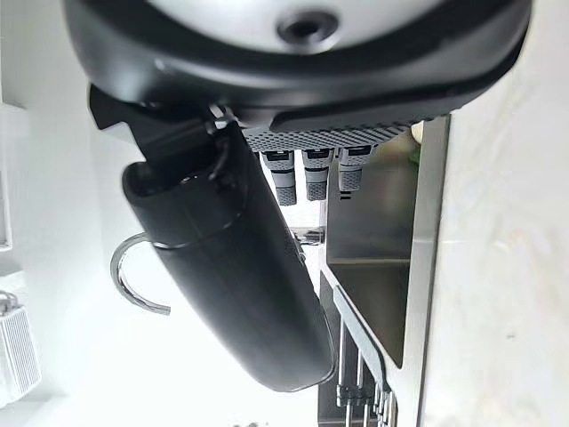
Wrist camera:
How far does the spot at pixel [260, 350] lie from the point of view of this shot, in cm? I'd estimate 6.9 centimeters.
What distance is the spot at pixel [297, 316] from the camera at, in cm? It's roughly 6.8 centimeters from the lens.
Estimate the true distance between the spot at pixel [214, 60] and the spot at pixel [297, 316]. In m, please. About 0.058 meters, straight-line.
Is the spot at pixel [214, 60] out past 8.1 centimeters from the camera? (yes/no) No.
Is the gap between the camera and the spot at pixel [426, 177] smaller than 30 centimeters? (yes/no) Yes.
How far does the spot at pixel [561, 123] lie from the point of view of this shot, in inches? Somewhere near 4.0 inches.
